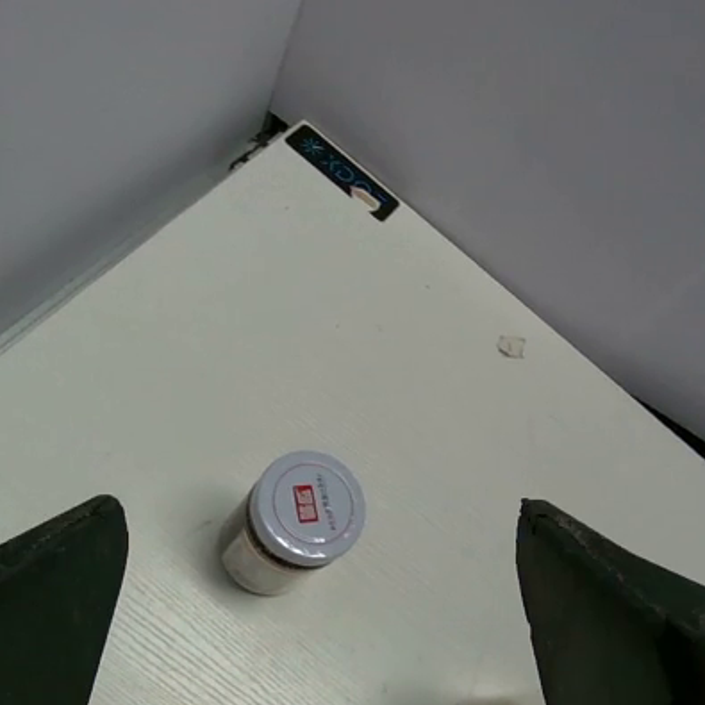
(1) narrower than 0.095 m, the small white-lidded jar at (298, 518)?
Solution: yes
(2) How far does the small white-lidded jar at (298, 518) lie from the point of view of this shot?
Solution: 0.365 m
